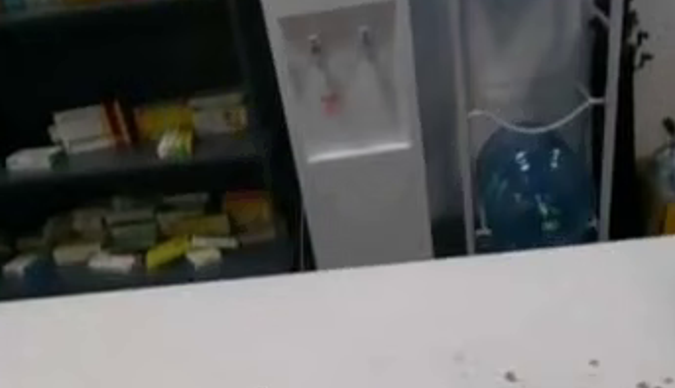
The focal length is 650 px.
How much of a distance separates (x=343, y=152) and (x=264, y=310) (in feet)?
3.538

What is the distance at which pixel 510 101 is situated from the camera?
1.796 meters

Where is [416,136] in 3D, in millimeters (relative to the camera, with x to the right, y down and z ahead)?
(180, -127, 1486)

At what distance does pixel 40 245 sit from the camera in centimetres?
196.4

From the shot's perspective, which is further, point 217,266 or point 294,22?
point 217,266

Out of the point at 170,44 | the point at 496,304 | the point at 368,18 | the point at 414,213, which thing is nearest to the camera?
the point at 496,304

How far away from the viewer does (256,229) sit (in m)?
1.897

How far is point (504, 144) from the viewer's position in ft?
5.332

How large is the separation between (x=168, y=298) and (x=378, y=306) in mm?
163

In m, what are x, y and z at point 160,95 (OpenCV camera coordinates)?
(-0.485, -0.266, 1.830)

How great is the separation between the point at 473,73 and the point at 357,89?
0.462 meters

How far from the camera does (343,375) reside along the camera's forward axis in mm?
379

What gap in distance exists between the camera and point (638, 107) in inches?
69.76

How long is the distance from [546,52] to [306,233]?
2.662 ft

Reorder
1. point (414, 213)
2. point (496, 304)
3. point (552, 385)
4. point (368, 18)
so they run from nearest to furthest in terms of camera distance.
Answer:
point (552, 385)
point (496, 304)
point (368, 18)
point (414, 213)

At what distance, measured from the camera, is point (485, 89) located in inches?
70.46

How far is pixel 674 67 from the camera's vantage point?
1.724m

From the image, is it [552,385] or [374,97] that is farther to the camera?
[374,97]

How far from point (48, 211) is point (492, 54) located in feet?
4.531

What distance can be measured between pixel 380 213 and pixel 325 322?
1145mm

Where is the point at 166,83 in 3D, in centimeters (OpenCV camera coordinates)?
(-46.5, -29.6, 181.7)

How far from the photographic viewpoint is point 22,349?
45.5 cm
